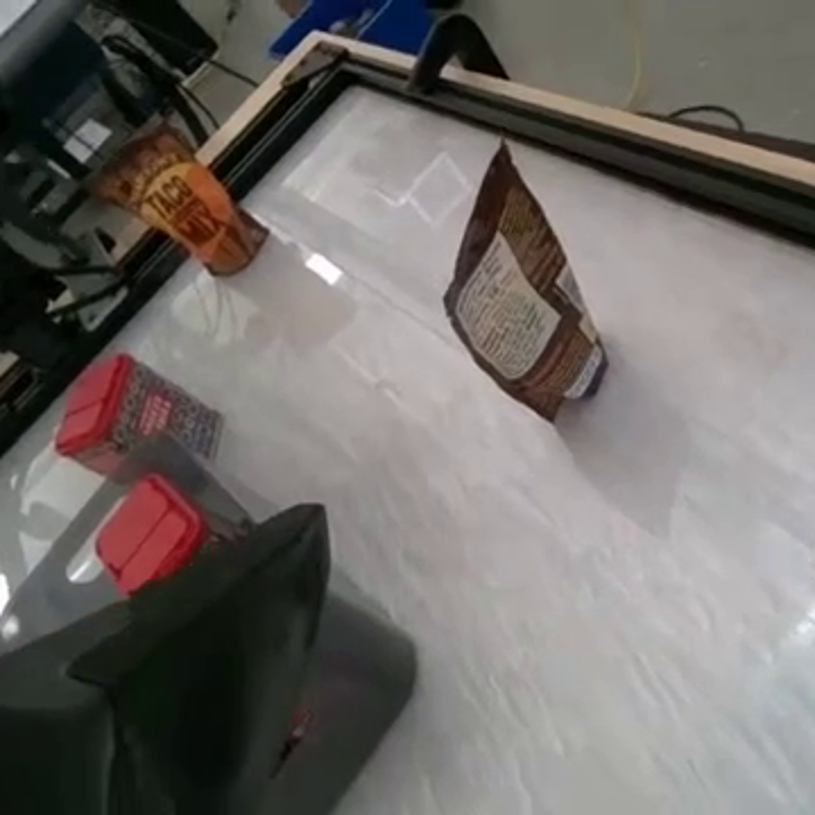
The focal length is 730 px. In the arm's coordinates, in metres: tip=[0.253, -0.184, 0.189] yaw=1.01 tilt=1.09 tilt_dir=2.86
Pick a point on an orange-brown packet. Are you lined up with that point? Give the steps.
Orange-brown packet: at (524, 295)
Spot straight below the gripper: (811, 782)
Error right in the picture ≈ -0.065 m
Error up in the picture ≈ 0.190 m
Picture right, in the arm's axes = (cos(yaw), sin(yaw)) = (cos(1.01), sin(1.01)) = (0.532, 0.847)
Picture up, in the arm's axes = (-sin(yaw), cos(yaw)) = (-0.847, 0.532)
Move = error right × picture right + error up × picture up = -0.065 × (0.532, 0.847) + 0.190 × (-0.847, 0.532) = (-0.196, 0.046) m
Target = tip + move = (0.253, -0.184) + (-0.196, 0.046) = (0.057, -0.138) m
Distance to move = √((-0.196)² + 0.046²) = 0.201 m
Lined up (within 0.02 m)? 0.201 ≥ 0.02, so no
